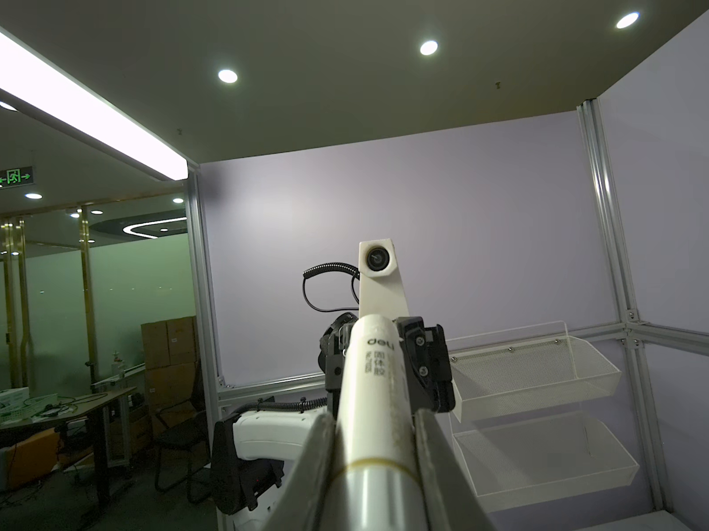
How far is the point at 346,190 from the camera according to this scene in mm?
759

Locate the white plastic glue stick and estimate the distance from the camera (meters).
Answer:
[377,395], 0.093 meters

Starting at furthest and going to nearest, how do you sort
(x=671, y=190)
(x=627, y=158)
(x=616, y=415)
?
(x=616, y=415) → (x=627, y=158) → (x=671, y=190)

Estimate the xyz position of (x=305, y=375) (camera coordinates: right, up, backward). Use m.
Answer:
(-0.117, -0.249, -0.744)

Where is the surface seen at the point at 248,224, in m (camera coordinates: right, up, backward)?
(-0.264, 0.098, -0.767)

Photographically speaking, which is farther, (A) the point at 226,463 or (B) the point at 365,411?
(A) the point at 226,463

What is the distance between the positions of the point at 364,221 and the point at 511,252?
378mm

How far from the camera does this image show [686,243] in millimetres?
553

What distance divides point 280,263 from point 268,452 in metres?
0.423

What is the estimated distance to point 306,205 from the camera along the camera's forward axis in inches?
30.01

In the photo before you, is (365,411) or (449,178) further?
(449,178)

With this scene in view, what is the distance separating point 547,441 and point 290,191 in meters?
0.833

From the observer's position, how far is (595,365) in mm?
609

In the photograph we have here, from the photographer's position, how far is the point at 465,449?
0.684 m

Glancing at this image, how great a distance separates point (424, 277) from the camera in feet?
2.429

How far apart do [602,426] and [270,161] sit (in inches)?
38.17

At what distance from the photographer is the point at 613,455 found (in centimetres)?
60.2

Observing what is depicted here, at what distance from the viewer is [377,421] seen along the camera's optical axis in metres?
0.086
